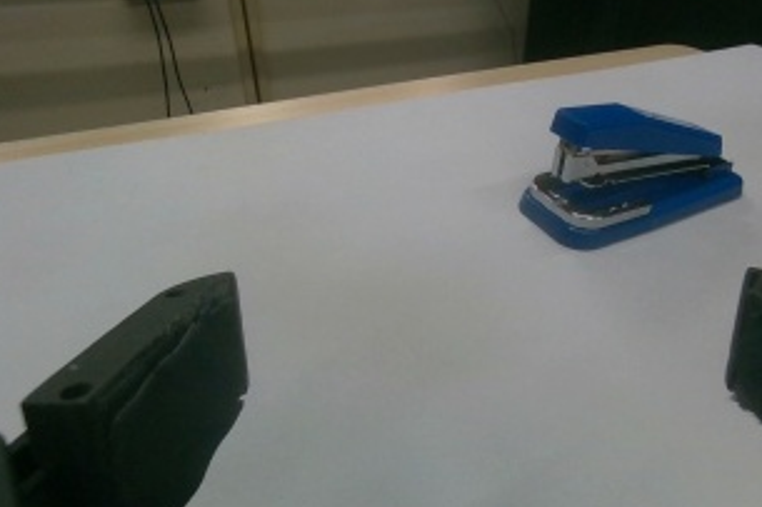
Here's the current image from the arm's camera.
- the stapler at (640, 173) width (real): 3 inches
